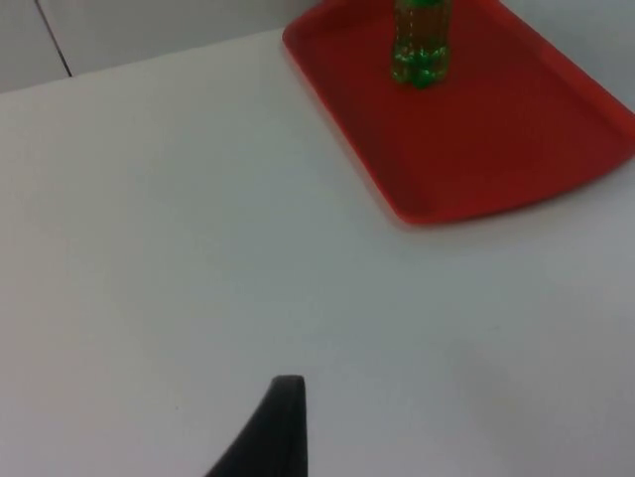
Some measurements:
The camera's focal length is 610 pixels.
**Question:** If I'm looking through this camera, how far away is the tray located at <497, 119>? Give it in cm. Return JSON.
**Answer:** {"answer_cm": 60.7}

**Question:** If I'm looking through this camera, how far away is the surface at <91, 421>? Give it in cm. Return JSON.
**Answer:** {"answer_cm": 43.2}

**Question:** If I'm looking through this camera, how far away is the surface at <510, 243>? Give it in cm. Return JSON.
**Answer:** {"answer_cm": 51.0}

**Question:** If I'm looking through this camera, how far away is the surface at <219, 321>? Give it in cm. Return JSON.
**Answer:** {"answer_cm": 47.9}

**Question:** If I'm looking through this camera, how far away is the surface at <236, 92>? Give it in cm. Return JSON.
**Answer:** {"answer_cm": 67.0}

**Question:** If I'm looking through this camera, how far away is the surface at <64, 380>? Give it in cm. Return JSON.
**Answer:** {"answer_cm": 45.4}

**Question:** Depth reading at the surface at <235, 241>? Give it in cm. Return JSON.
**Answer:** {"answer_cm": 53.1}

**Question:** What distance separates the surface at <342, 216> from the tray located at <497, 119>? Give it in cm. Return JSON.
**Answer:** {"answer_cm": 19.5}

